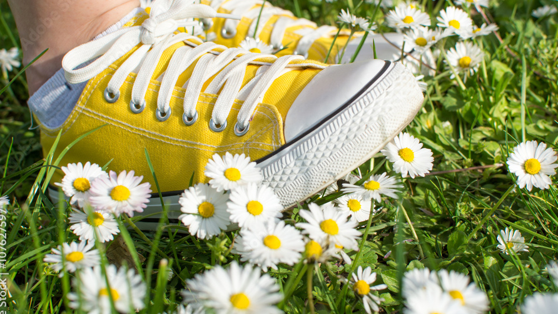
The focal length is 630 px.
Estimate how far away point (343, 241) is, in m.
0.317
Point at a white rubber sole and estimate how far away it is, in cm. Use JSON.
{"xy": [326, 143], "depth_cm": 34.4}
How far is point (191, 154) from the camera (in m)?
0.367
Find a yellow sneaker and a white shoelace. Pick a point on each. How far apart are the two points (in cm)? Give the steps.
Yellow sneaker: at (225, 107), depth ≈ 36.3 cm
White shoelace: at (180, 61), depth ≈ 38.2 cm
Gap in the image plane ≈ 4.2 cm
Depth gap = 38.2 - 36.3 = 1.9 cm
Straight-line distance = √(gap in the image plane² + depth gap²) = √(4.2² + 1.9²) = 4.6 cm
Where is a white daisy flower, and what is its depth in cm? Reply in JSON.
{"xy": [236, 295], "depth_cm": 27.5}
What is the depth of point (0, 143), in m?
0.474
